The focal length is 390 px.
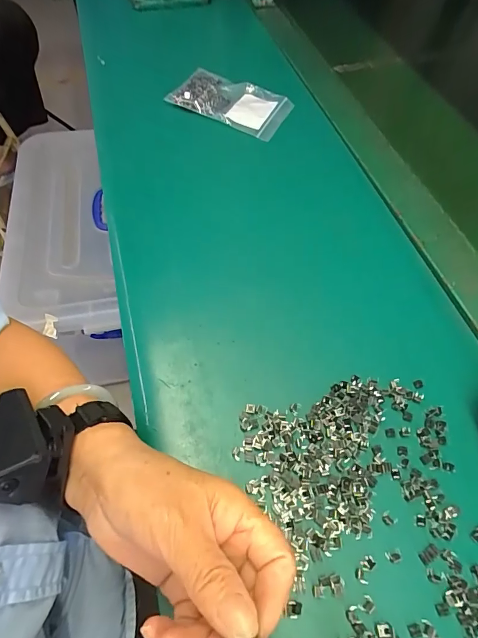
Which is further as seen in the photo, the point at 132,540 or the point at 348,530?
the point at 348,530

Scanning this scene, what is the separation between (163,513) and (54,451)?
0.244 ft

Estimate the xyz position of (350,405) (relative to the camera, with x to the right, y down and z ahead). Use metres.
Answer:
(0.087, 0.068, 0.301)

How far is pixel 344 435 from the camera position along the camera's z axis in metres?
0.29

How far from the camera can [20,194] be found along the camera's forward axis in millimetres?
1088

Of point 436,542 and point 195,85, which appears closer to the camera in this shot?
point 436,542

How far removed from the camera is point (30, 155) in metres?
1.06

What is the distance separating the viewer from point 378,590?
23.9cm

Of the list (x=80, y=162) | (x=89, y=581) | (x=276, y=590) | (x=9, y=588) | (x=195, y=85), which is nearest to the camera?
(x=276, y=590)

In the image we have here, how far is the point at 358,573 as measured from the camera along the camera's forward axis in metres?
0.24

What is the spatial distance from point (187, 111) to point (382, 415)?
451 millimetres

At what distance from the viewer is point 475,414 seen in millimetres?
296

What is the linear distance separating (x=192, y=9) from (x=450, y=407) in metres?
0.80

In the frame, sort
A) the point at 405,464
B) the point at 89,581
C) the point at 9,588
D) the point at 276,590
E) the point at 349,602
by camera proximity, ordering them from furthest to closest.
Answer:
the point at 89,581 → the point at 405,464 → the point at 349,602 → the point at 9,588 → the point at 276,590

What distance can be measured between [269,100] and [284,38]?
0.729ft

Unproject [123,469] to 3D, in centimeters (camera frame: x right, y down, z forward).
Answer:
(-6.4, 8.3, 21.3)

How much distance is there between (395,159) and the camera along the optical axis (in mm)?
485

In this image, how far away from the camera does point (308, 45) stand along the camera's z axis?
67.1cm

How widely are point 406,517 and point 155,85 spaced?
1.960 feet

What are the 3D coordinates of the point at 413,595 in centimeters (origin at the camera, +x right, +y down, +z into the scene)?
(10.9, 17.2, 24.0)

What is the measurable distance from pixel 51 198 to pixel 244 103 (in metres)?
0.77

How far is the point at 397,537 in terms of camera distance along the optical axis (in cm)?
25.7

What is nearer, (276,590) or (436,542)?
(276,590)
